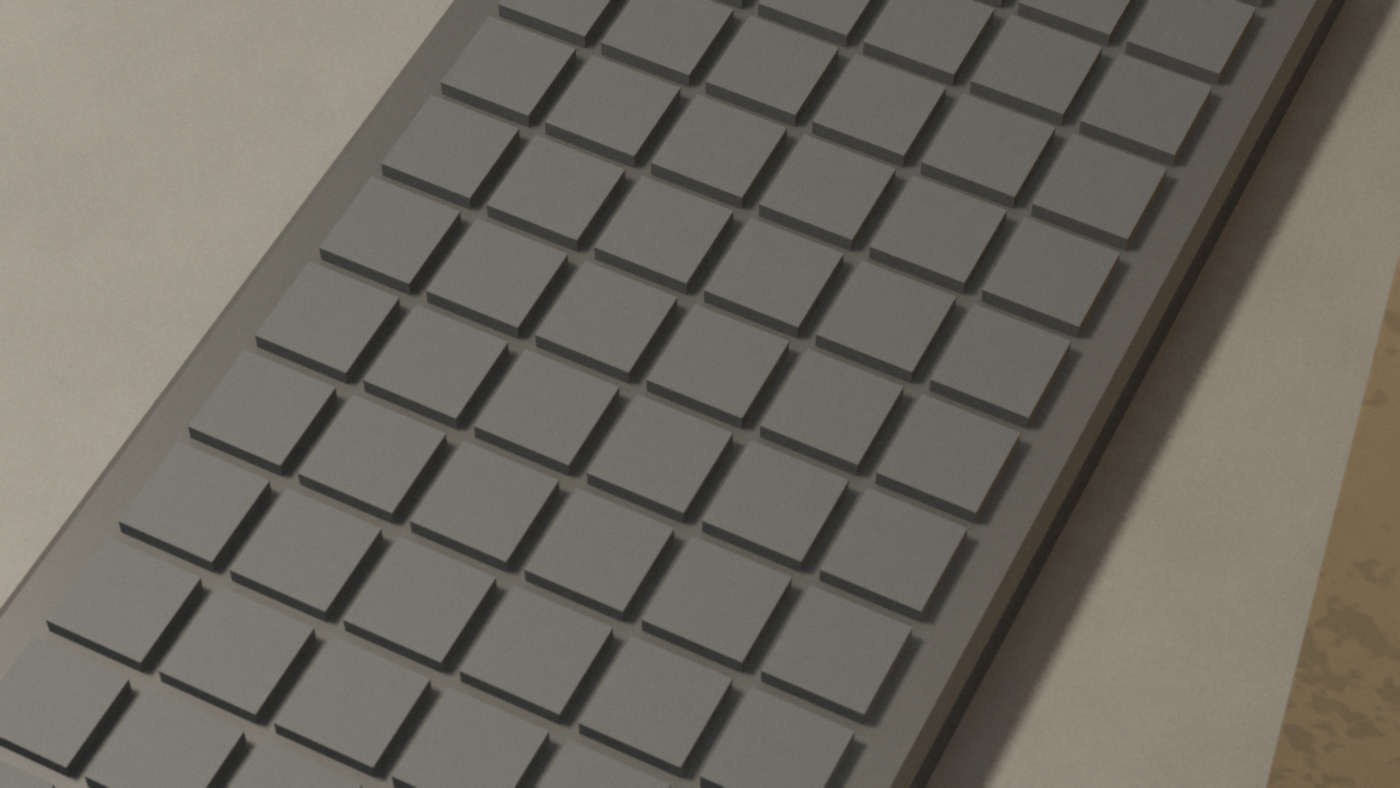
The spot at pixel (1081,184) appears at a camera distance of 523 millimeters.
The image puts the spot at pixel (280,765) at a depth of 463 millimeters.
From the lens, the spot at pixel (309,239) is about 522 millimeters away.
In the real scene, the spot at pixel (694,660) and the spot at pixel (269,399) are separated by 77 millimeters, point to point.
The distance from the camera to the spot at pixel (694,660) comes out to 475 millimeters.
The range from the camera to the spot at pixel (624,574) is 481 millimeters.
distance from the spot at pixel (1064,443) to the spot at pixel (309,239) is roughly 122 millimeters
